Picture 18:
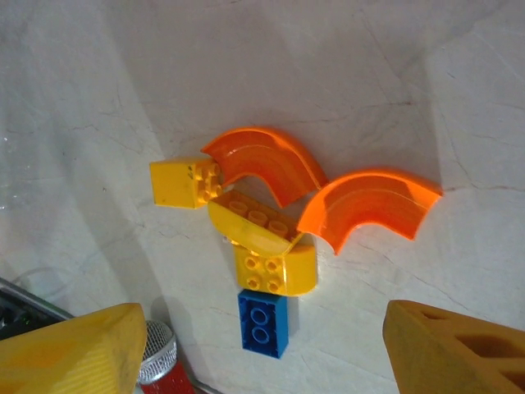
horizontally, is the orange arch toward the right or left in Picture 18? Right
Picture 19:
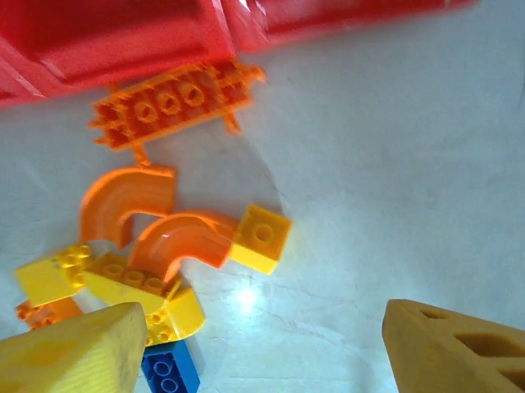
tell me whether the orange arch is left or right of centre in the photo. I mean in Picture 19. Left
